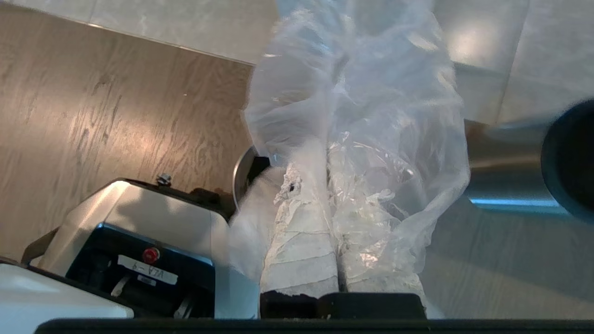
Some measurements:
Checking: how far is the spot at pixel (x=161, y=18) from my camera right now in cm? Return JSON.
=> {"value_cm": 90.1}
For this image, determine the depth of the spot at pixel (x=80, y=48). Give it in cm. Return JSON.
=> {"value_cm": 92.2}
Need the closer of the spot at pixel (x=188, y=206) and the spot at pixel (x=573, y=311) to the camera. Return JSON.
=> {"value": "spot at pixel (x=188, y=206)"}
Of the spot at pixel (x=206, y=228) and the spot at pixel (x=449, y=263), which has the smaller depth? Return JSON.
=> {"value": "spot at pixel (x=206, y=228)"}
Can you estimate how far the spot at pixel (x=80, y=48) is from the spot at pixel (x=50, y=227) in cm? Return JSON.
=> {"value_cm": 55.9}
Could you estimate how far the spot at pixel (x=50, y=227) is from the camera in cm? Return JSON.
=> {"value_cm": 89.3}
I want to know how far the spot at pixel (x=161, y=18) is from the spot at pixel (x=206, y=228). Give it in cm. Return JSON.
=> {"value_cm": 69.9}
